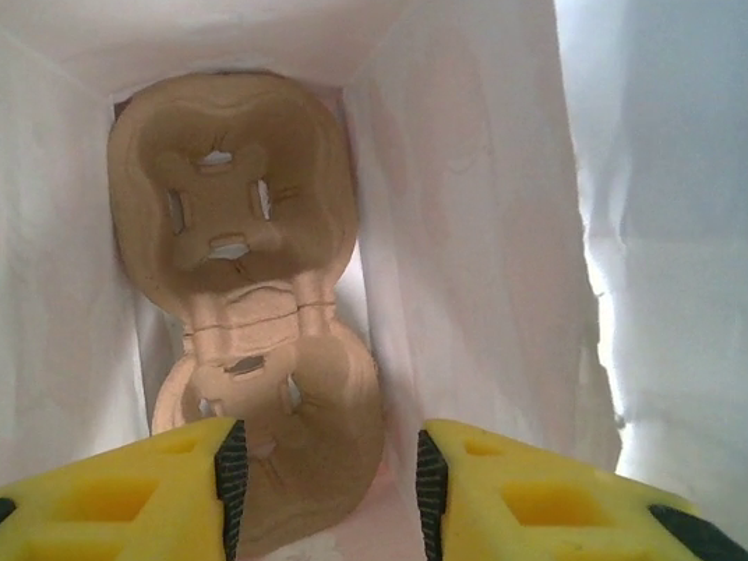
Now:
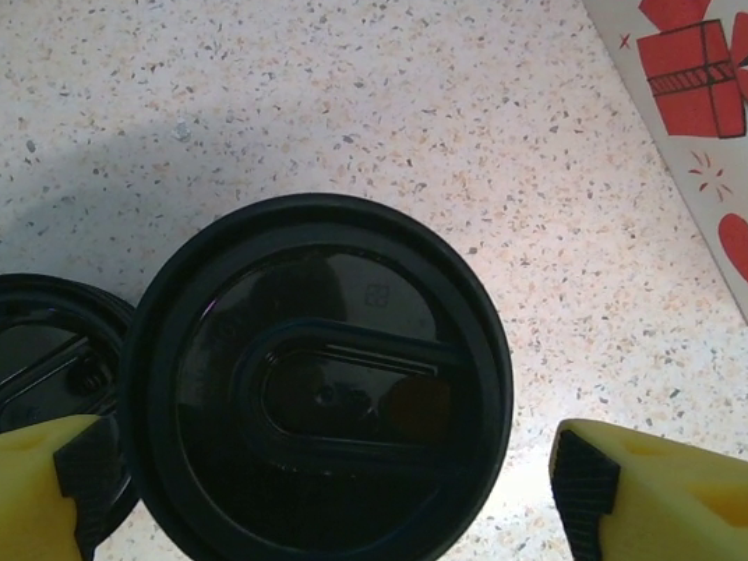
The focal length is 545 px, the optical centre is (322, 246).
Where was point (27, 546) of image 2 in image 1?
on the gripper
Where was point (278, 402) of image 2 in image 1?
out of view
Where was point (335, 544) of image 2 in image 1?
out of view
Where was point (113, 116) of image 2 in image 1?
out of view
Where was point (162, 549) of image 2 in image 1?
out of view
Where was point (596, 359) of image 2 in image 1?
hidden
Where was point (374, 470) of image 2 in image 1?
out of view
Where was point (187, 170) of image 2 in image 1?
out of view
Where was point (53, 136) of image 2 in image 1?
out of view
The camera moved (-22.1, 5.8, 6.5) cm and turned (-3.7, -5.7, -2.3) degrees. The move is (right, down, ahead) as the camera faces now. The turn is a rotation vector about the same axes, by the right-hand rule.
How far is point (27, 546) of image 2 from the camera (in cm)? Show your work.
In image 1: it moves with the camera, so can't triangulate
Estimated depth ≈ 6.9 cm
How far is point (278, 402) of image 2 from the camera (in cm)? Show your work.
In image 1: out of view, so can't triangulate
Estimated depth ≈ 11.5 cm
